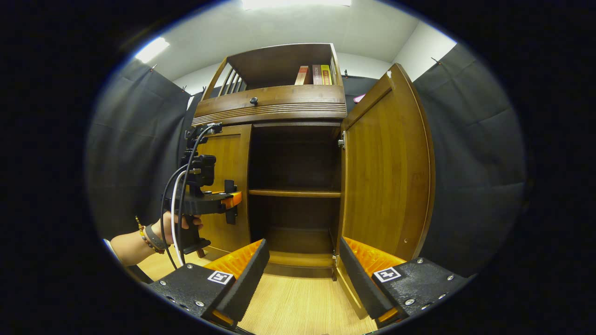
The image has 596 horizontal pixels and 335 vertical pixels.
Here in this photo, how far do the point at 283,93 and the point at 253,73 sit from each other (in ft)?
1.90

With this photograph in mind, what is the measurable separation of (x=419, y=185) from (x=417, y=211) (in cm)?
3.0

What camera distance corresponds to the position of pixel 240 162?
1.436 feet

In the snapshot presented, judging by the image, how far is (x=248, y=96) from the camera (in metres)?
0.45

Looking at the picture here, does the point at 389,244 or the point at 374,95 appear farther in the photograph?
the point at 374,95

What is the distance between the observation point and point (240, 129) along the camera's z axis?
44.2 centimetres

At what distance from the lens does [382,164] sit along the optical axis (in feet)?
0.66

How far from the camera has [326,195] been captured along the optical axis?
420 millimetres

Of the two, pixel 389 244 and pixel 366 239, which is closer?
pixel 389 244

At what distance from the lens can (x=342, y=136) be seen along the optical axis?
1.330 feet

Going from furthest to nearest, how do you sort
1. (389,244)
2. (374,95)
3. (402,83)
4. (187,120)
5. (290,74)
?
(187,120) > (290,74) > (374,95) > (389,244) > (402,83)

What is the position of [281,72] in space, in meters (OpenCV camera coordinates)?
(-0.114, -0.707, 0.738)

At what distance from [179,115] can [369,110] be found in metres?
1.52

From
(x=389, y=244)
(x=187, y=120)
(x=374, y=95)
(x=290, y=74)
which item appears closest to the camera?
(x=389, y=244)

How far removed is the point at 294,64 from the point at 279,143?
0.56 meters

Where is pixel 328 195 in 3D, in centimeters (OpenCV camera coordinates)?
(8.4, 7.9, 42.0)

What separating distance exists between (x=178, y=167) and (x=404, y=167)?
145.3 centimetres

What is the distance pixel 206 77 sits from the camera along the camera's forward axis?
1134 mm

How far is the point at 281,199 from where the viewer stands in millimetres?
820

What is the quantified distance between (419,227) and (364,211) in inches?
6.06

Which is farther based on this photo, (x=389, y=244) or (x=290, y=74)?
(x=290, y=74)

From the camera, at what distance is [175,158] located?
957mm

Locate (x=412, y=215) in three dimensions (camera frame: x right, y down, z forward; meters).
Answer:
(0.123, 0.055, 0.120)
